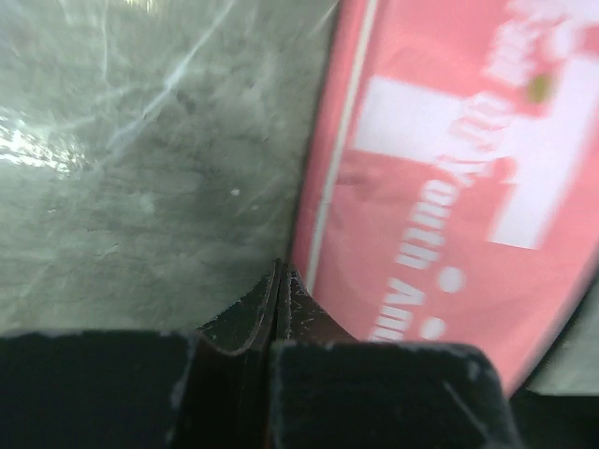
Give me the range from the camera to the surface at [565, 281]. Tell me briefly.
Somewhere near 18.4 cm.
Say which is nearer to the lens: the surface at [538, 401] or the surface at [428, 44]. Tell me briefly.
Closer: the surface at [428, 44]
Check whether the distance from the camera to the surface at [577, 253] is below 9 cm. Yes or no?
no
The surface at [538, 401] from the surface at [335, 230], distance? Tell me briefly.
~17.4 cm
Q: distance between the surface at [489, 221] and the surface at [565, 281]? Answer in a sentence.
I'd say 5.8 cm.
what depth is the surface at [489, 221] at
Tell me briefly.
16.8 cm.
